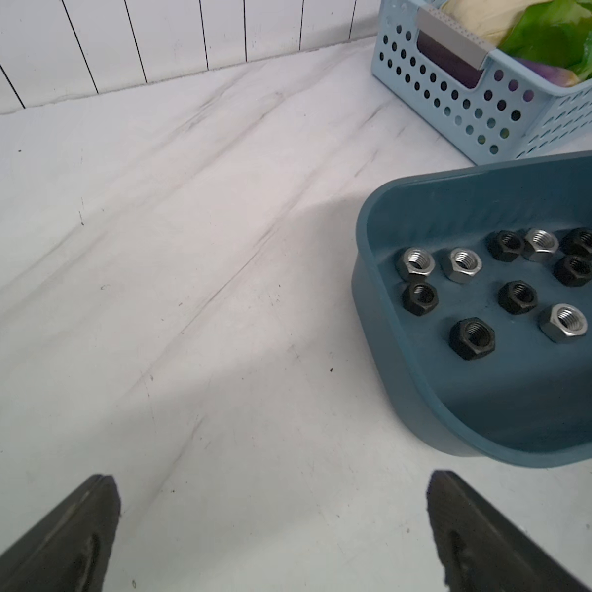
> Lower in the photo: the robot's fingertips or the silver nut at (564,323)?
the robot's fingertips
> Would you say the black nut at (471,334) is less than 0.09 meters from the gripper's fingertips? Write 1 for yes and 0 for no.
0
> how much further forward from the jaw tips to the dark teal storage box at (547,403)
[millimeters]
around 96 millimeters
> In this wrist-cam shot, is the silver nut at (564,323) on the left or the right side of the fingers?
right
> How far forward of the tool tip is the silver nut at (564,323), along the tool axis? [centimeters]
around 13.7 centimeters
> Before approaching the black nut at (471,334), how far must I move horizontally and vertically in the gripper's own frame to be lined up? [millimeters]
right: 144 millimeters, down: 35 millimeters
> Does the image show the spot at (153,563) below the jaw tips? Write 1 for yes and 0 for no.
1
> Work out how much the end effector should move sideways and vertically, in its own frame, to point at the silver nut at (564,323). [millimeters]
right: 215 millimeters, down: 34 millimeters
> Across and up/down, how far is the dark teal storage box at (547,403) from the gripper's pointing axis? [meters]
right: 0.183 meters, down: 0.064 meters
